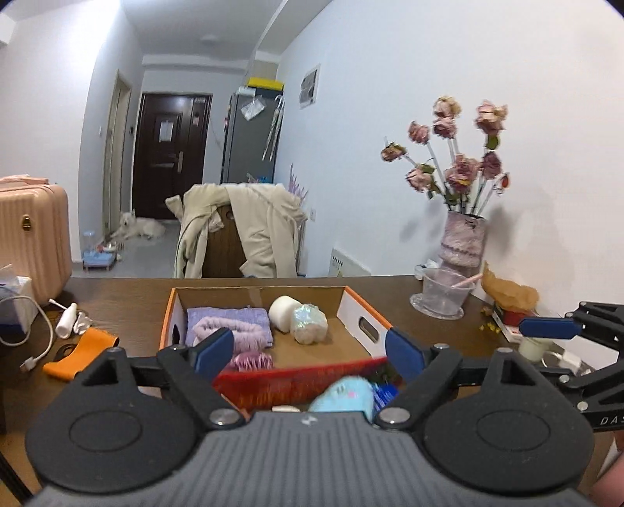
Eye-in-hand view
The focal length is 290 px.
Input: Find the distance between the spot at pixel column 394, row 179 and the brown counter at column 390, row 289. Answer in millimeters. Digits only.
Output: 628
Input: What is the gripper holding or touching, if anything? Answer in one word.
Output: Nothing
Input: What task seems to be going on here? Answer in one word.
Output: Tidying
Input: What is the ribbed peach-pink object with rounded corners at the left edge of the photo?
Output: It is a hard-shell suitcase.
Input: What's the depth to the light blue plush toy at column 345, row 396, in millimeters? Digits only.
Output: 284
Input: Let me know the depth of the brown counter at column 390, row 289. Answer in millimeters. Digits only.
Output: 779
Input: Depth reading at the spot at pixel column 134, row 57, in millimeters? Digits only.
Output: 2632
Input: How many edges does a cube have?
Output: Twelve edges
